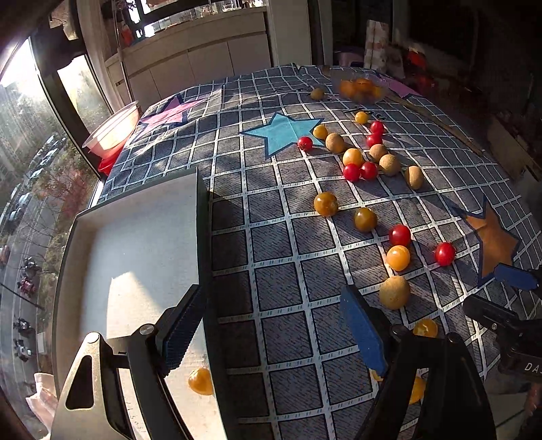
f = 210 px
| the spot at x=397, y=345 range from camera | 6.1 centimeters |
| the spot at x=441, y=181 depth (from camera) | 20.9 centimeters |
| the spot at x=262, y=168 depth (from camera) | 24.5 centimeters |
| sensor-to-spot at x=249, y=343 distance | 14.3 centimeters |
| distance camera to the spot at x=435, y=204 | 19.3 centimeters |
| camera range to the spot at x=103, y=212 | 21.0 centimeters |
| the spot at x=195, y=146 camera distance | 29.6 centimeters |
